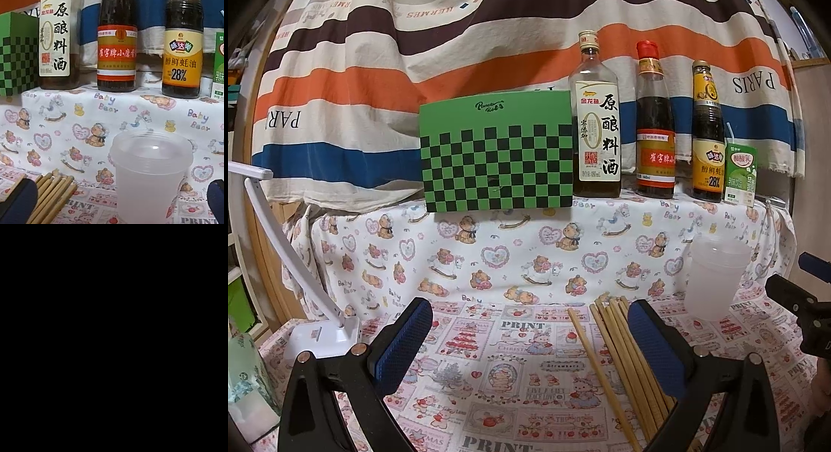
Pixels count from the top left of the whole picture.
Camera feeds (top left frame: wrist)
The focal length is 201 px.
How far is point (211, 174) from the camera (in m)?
0.287
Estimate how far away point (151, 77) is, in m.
0.368
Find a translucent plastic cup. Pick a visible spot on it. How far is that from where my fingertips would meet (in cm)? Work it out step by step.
Where the fingertips would meet: pixel (124, 177), depth ≈ 12.9 cm
Translucent plastic cup: pixel (151, 179), depth ≈ 19.4 cm
Ahead = object depth - fingertip depth = 19.4 - 12.9 = 6.5 cm
Right of the fingertips ≈ 2.7 cm
Down from the fingertips ≈ 2.1 cm
Distance = sqrt(ahead^2 + right^2 + down^2) = sqrt(6.5^2 + 2.7^2 + 2.1^2) = 7.3 cm
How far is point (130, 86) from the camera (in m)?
0.307
